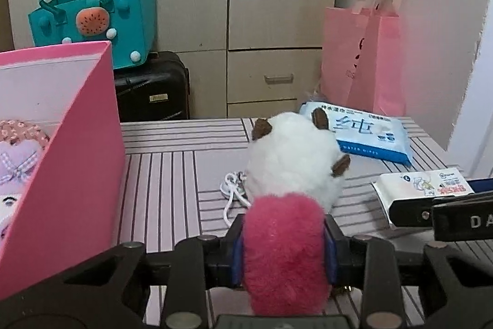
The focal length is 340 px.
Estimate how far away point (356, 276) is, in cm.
10.1
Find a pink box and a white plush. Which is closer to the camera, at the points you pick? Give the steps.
Pink box: at (62, 180), depth ≈ 13.1 cm
White plush: at (293, 161), depth ≈ 22.1 cm
Comparison: 13.1 < 22.1
Closer: pink box
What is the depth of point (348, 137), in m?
0.332
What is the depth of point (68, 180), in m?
0.140
